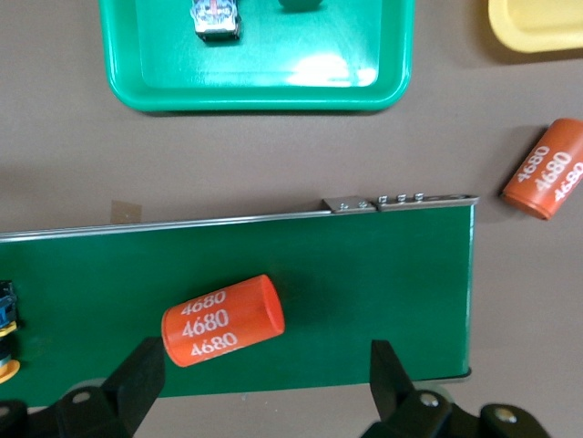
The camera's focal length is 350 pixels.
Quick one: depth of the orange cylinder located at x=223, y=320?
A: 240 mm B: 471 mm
A

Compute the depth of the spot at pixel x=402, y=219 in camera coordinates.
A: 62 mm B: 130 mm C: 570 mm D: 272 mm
D

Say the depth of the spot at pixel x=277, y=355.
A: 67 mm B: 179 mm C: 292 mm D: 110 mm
C

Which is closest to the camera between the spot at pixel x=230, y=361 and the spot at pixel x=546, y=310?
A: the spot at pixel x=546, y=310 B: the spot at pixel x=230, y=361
B

